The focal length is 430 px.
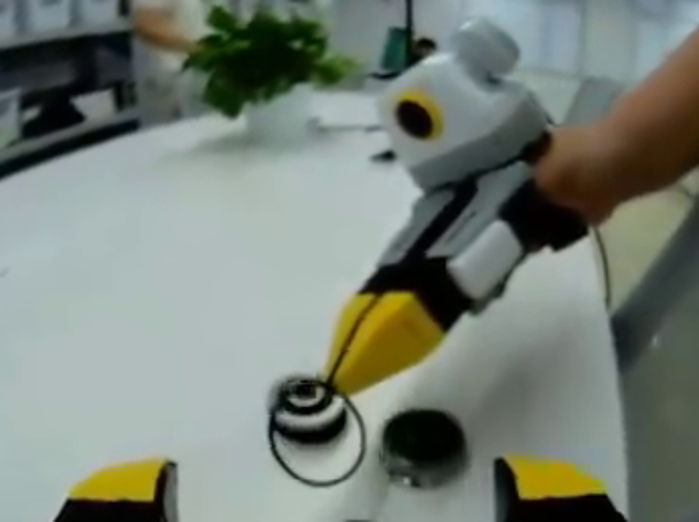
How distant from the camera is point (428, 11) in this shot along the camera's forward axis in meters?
4.662

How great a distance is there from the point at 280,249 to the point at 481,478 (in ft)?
0.967

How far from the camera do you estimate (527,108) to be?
0.196 metres

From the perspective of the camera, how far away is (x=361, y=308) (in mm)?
200

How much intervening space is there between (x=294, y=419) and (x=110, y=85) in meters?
2.908

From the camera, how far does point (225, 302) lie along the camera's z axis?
13.25 inches

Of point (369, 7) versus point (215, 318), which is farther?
point (369, 7)

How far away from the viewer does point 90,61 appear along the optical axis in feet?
7.410

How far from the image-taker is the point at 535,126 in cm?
20.1

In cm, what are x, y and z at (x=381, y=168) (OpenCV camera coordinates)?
(5.4, -15.3, 70.3)

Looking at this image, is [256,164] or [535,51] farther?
[535,51]

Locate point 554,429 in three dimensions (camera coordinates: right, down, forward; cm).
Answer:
(11.9, 9.7, 21.5)

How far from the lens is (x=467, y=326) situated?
30.8 centimetres

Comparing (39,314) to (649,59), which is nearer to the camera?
(39,314)

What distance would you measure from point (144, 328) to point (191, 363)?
0.205 ft

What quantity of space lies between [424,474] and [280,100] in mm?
817

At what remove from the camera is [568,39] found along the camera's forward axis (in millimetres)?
4059

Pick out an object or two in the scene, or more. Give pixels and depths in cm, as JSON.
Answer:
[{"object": "metal wheel", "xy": [311, 407], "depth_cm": 21.3}]
